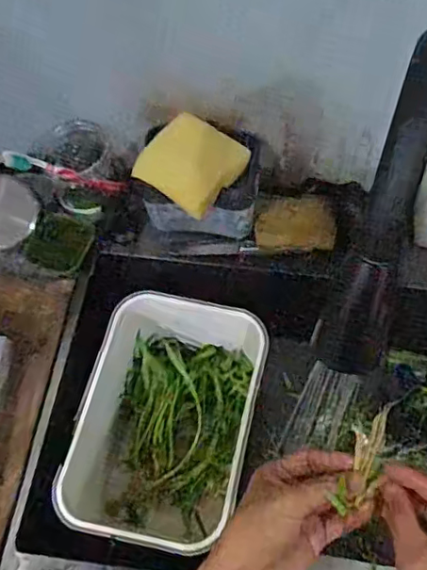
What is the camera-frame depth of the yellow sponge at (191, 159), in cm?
63.7
